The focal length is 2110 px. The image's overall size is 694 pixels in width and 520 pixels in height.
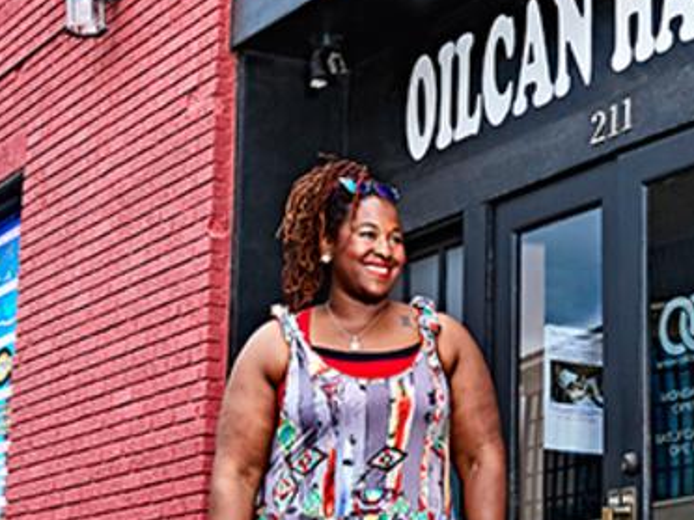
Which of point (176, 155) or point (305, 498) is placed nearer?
point (305, 498)

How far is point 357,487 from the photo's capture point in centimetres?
439

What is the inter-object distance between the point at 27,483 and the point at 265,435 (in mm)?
4534

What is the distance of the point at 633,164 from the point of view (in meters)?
6.33

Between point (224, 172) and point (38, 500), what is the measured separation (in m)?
1.88

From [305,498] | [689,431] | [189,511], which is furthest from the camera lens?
[189,511]

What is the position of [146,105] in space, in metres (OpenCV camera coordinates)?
(-0.78, -0.60, 8.27)

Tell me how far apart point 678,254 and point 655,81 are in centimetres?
53

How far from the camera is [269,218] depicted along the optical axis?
7.67 meters

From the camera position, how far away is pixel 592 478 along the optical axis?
21.1 ft

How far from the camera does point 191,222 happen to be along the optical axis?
7738 mm

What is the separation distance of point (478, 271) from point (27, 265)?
2.78 meters

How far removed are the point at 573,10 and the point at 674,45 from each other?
0.60 metres

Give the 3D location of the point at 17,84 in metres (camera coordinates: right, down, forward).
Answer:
(-1.49, -0.80, 9.61)

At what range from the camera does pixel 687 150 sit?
6077mm

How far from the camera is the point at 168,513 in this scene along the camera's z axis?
7.63 meters

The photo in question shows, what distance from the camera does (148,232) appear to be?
809 centimetres

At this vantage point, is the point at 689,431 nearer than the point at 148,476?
Yes

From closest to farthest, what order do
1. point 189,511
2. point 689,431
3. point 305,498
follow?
1. point 305,498
2. point 689,431
3. point 189,511

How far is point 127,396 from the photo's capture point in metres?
8.07

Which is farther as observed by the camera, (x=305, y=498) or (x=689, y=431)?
(x=689, y=431)

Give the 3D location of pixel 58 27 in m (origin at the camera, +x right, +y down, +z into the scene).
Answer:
(-1.24, -1.00, 9.11)

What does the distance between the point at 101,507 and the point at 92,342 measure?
69 cm
